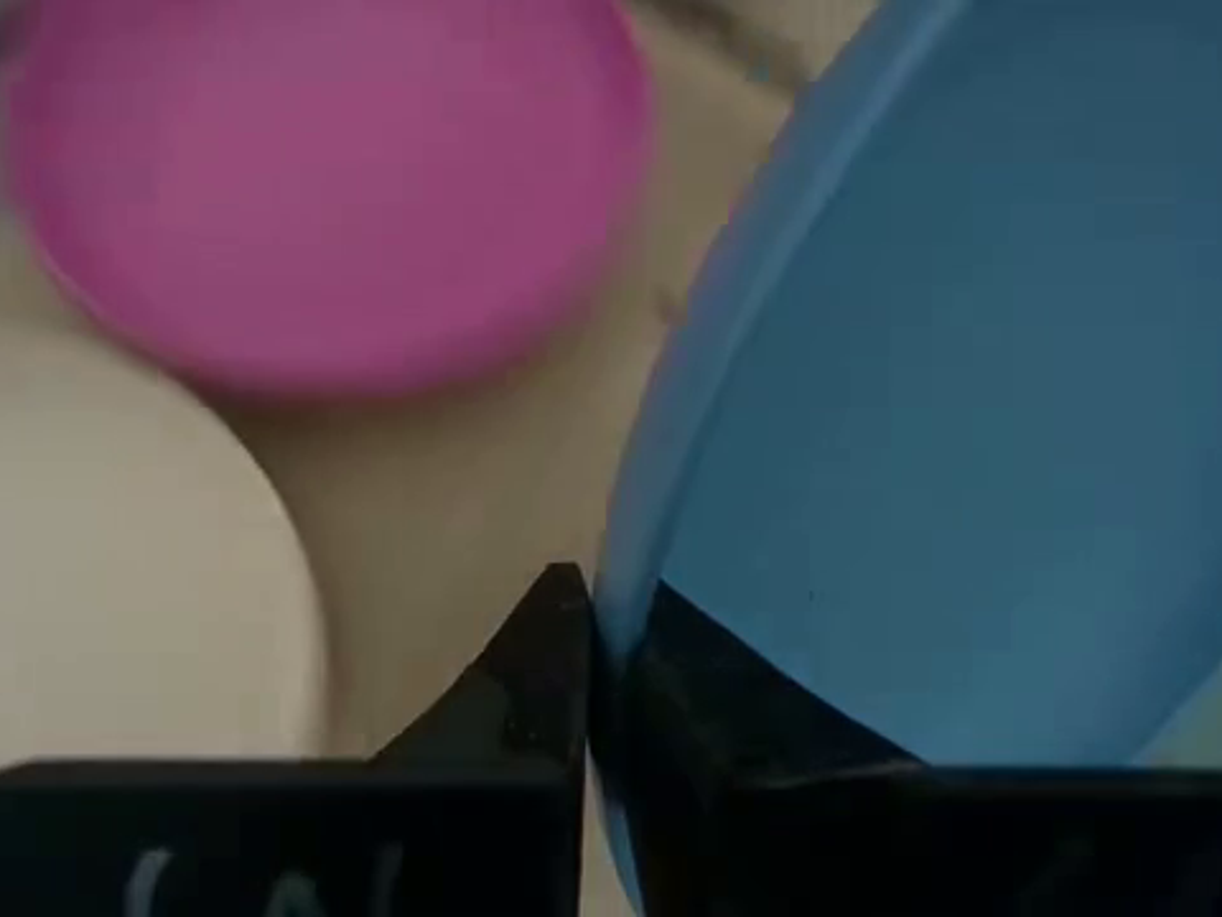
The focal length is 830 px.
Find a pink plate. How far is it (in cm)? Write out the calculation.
Pixel: (324, 179)
Endpoints: (14, 197), (635, 197)
Size in pixels = 635 − 14 = 621 px
True size ≈ 19.7 cm
Depth = focal length × true size / size in pixels = 830 × 19.7 / 621 = 26.3 cm
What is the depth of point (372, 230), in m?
0.276
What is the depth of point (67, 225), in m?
0.259
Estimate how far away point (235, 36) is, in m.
0.293
